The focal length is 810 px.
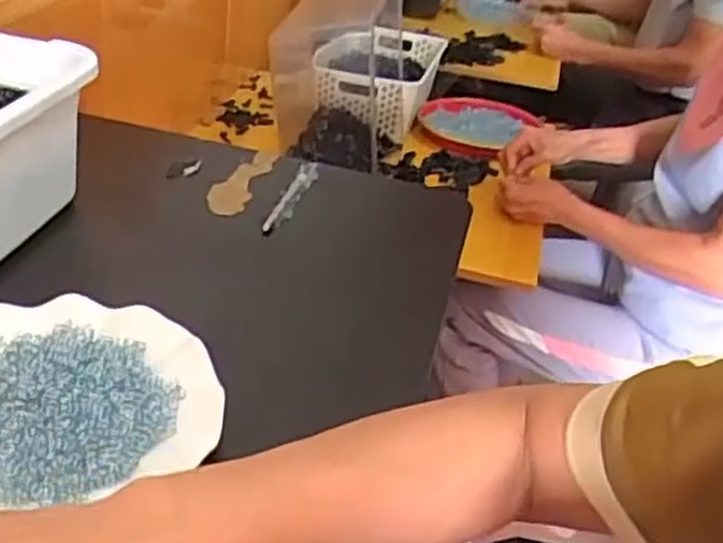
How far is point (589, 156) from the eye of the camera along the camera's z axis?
1.220 m

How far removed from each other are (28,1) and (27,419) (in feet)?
1.906

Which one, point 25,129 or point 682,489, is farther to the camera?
point 25,129

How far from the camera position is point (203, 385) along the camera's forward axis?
17.93 inches

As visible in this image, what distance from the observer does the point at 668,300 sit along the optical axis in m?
1.088

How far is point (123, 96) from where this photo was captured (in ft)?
4.555

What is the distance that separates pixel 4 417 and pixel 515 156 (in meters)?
0.911

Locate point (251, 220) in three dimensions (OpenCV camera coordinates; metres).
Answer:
(-0.091, -0.042, 0.661)

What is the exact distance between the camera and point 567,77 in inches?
65.97

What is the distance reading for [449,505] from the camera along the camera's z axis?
0.389m

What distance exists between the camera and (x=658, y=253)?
3.411 feet

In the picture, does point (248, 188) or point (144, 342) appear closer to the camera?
point (144, 342)

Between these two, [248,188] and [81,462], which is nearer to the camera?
[81,462]

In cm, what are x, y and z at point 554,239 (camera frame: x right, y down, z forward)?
(28.9, -5.0, 128.8)

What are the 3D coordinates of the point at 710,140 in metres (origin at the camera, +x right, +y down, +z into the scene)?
(0.410, -0.157, 1.032)

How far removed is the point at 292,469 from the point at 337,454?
0.026 m

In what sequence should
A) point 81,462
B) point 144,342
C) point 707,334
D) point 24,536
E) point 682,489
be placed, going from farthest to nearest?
point 707,334 > point 144,342 > point 81,462 > point 682,489 > point 24,536

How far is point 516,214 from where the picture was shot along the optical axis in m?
1.143

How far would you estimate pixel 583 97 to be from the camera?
1699mm

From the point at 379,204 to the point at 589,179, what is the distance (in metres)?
1.206

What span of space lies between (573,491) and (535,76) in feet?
4.674

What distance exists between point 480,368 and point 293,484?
88.4 centimetres

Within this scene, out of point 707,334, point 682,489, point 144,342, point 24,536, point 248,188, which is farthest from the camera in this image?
point 707,334
